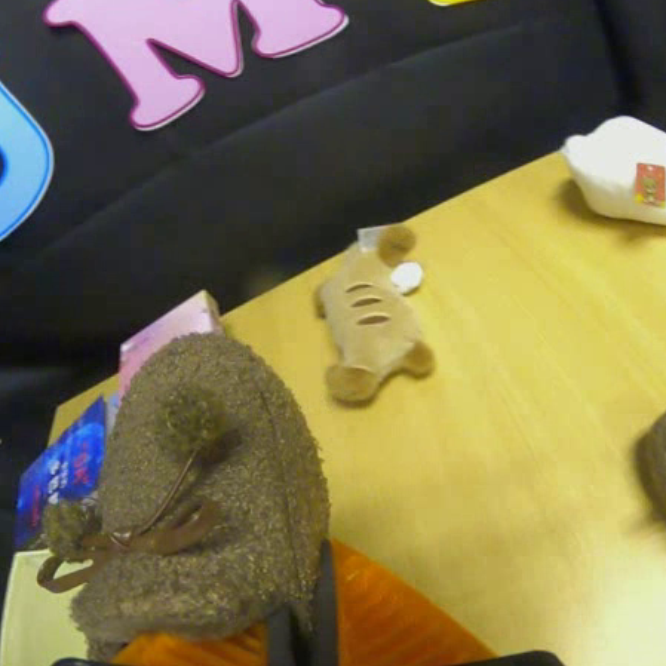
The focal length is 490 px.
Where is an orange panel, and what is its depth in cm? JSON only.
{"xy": [402, 634], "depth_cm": 8.5}
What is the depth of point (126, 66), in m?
0.53
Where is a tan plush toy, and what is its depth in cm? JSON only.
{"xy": [371, 316], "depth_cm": 51.0}
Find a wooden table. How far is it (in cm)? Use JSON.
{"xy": [534, 448], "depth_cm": 38.2}
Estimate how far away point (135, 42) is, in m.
0.51
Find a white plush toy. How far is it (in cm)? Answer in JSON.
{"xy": [643, 174], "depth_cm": 38.3}
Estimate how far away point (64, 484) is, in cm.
59.0
